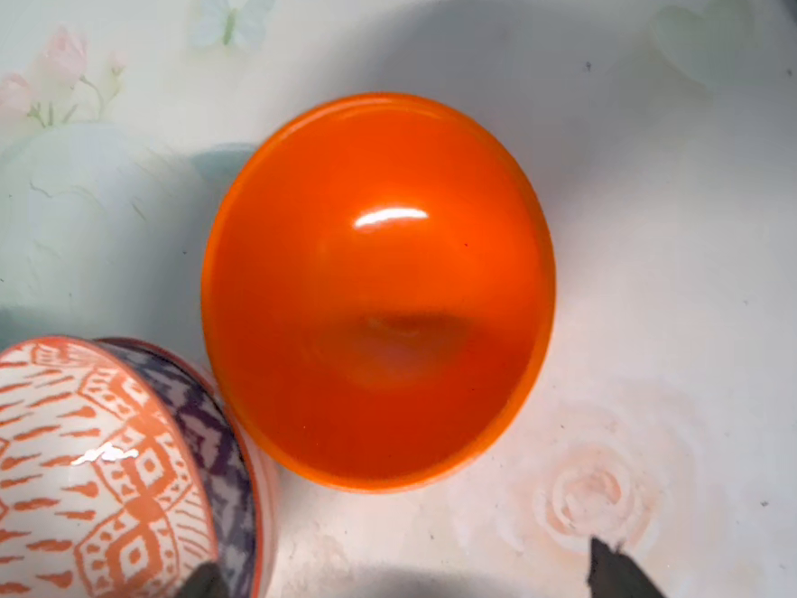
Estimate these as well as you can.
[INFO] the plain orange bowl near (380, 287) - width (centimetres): 11
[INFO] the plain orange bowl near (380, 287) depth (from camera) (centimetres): 23
